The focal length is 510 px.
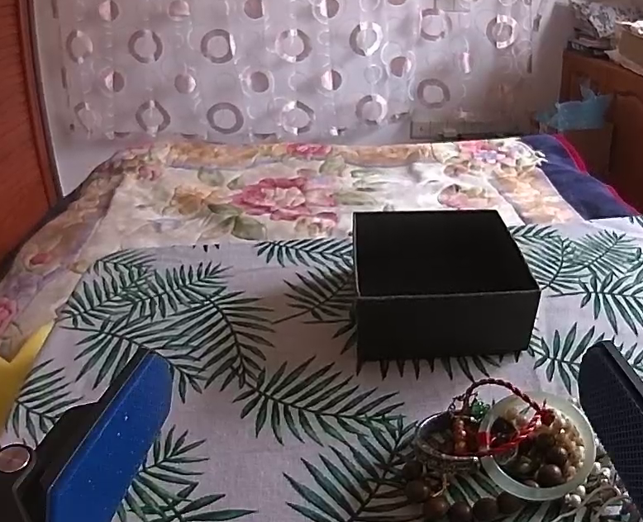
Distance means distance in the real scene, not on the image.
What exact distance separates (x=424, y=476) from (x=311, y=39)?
203.6cm

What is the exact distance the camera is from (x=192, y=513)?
0.256 m

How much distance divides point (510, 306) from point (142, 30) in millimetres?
2090

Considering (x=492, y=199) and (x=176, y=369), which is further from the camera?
(x=492, y=199)

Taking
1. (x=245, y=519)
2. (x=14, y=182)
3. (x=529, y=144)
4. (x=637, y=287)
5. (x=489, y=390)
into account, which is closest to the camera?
(x=245, y=519)

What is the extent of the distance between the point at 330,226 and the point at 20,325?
0.675m

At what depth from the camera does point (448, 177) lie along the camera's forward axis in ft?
4.444

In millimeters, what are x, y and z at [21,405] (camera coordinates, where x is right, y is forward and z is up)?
(-222, 317, -110)

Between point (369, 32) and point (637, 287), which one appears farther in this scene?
point (369, 32)

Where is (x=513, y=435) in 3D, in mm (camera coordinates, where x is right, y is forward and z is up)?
(105, 260, -101)

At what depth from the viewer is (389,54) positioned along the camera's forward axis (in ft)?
6.747

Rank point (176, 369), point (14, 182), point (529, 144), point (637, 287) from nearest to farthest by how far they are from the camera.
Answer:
point (176, 369)
point (637, 287)
point (14, 182)
point (529, 144)

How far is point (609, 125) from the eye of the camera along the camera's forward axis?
1.774 m

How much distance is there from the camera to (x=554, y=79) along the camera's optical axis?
2.118m

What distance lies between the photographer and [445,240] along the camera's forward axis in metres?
0.436

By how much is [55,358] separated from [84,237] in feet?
2.345

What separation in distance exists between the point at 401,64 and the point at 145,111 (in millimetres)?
1157

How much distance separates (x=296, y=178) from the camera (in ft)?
4.521

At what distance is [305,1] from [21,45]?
4.080 ft

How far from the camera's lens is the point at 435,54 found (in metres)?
2.057

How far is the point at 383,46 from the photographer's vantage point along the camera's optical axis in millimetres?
2038

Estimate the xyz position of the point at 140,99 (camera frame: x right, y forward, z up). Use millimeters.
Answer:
(-815, 2077, 692)
